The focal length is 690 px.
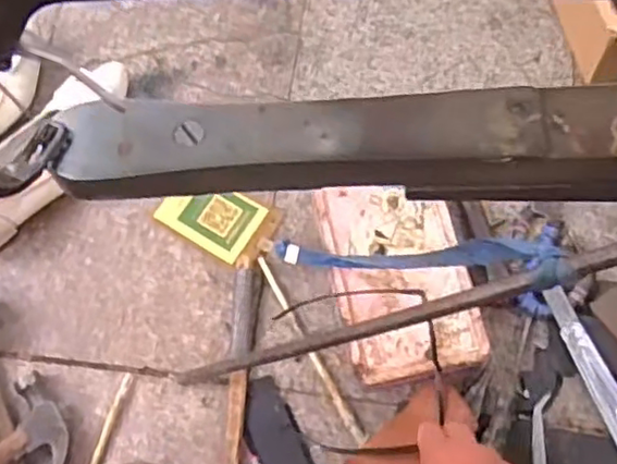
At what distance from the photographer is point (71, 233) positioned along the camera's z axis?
2.265 ft

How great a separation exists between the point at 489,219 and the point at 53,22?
1.743 ft

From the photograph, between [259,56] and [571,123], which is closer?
[571,123]

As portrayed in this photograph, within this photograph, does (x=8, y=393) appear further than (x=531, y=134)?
Yes

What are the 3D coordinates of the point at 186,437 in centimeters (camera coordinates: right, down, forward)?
(-11.0, 18.4, 61.9)

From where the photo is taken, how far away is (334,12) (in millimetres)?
757

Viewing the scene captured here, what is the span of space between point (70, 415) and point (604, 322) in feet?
1.594

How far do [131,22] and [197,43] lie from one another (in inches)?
3.21

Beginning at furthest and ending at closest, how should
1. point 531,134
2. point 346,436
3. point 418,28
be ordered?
point 418,28 → point 346,436 → point 531,134

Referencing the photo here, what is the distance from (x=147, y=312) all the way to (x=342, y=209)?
21.1cm

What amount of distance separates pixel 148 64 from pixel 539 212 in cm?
44.1

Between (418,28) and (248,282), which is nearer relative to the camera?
(248,282)

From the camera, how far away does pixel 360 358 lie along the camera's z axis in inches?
22.95

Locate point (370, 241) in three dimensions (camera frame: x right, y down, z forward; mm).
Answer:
(56, 8, 624)

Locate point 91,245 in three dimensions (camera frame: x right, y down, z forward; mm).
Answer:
(-216, 14, 684)

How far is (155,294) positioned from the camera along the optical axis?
2.179 feet

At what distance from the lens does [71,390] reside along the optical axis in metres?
0.636

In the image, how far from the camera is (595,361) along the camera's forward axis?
1.923 ft

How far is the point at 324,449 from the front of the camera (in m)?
0.604

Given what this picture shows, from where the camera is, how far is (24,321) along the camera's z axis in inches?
26.31

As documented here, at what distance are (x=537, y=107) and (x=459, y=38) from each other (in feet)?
1.884

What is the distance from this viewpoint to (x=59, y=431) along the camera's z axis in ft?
1.987

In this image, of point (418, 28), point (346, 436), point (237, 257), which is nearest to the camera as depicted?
point (346, 436)
